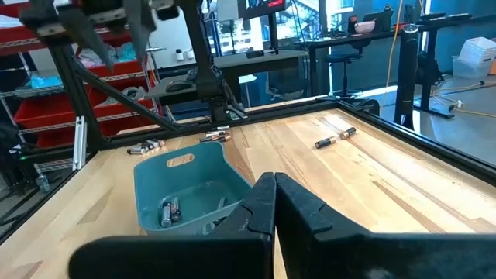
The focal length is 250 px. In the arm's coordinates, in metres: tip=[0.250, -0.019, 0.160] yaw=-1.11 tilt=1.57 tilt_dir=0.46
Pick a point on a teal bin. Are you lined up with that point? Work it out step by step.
Teal bin: pixel (190, 190)
Where the gripper would land if lowered straight down: below the image
Offset right in the image ≈ -0.140 m
Offset up in the image ≈ 0.278 m
Image right, in the arm's axes = (cos(yaw), sin(yaw)) = (cos(-1.11), sin(-1.11)) = (0.445, -0.896)
Image up, in the arm's axes = (-sin(yaw), cos(yaw)) = (0.896, 0.445)
Move = offset right × image right + offset up × image up = -0.140 × (0.445, -0.896) + 0.278 × (0.896, 0.445) = (0.187, 0.249) m
Goal = tip + move = (0.250, -0.019) + (0.187, 0.249) = (0.437, 0.230) m
Distance to move = √(0.187² + 0.249²) = 0.311 m
Lined up (within 0.02 m)? 0.311 ≥ 0.02, so no
